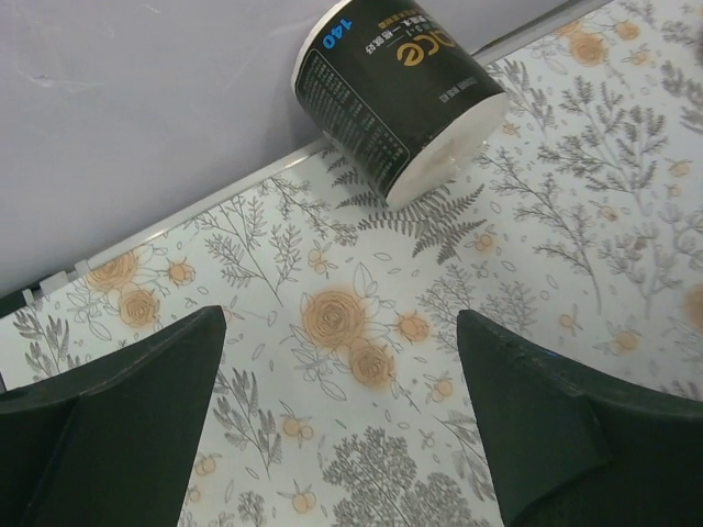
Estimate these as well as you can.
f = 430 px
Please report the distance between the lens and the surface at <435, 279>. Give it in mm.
308
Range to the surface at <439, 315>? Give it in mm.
302
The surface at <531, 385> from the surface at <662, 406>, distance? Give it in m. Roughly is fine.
0.03
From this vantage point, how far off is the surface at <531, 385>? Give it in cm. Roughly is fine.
9
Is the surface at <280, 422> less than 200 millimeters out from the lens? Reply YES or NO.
NO
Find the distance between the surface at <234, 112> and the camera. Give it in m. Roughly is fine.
0.29
